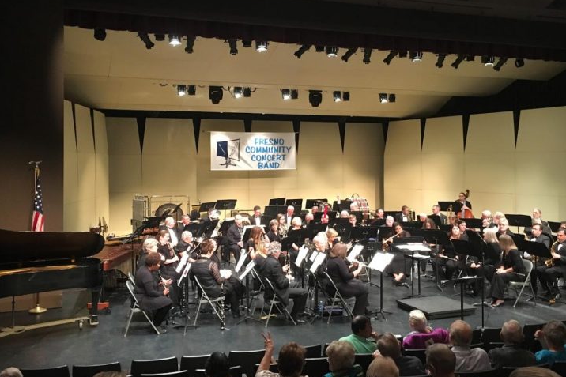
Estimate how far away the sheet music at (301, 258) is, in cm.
868.0
